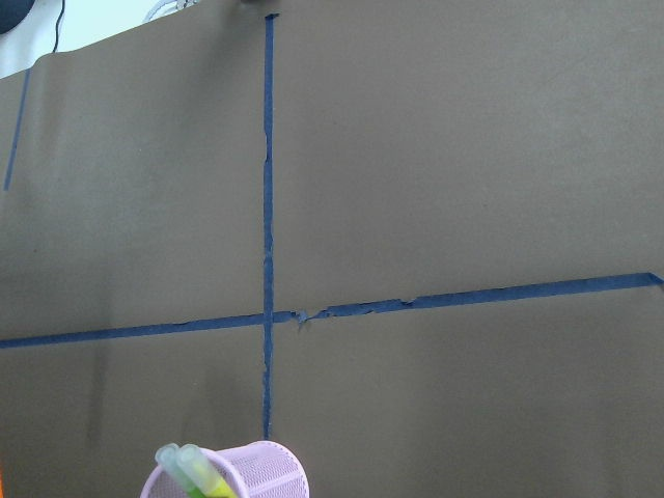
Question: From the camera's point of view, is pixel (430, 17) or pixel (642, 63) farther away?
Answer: pixel (430, 17)

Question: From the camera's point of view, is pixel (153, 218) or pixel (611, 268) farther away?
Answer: pixel (153, 218)

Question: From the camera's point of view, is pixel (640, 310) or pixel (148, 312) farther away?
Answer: pixel (148, 312)

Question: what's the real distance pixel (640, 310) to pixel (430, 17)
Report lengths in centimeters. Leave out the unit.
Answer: 32.2

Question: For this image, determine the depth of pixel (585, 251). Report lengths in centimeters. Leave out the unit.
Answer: 35.8

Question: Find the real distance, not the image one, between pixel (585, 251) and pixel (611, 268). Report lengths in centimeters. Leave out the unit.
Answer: 2.1

